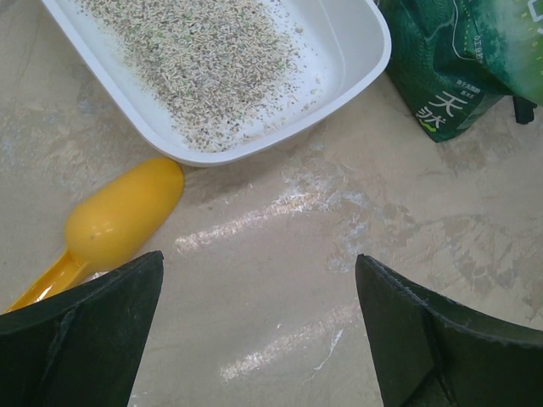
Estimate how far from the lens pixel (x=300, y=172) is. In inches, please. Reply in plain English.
In this image, the depth of pixel (x=300, y=172) is roughly 14.1 inches.

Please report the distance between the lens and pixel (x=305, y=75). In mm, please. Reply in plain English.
The estimated depth of pixel (x=305, y=75) from the camera is 386 millimeters.

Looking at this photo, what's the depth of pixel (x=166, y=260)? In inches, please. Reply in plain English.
In camera coordinates, pixel (x=166, y=260) has a depth of 11.8 inches.

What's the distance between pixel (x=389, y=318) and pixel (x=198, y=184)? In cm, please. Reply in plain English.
Taking depth into account, pixel (x=389, y=318) and pixel (x=198, y=184) are 25.3 centimeters apart.

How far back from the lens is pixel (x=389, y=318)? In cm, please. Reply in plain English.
Pixel (x=389, y=318) has a depth from the camera of 10.6 centimeters.

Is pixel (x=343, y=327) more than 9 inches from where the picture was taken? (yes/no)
yes

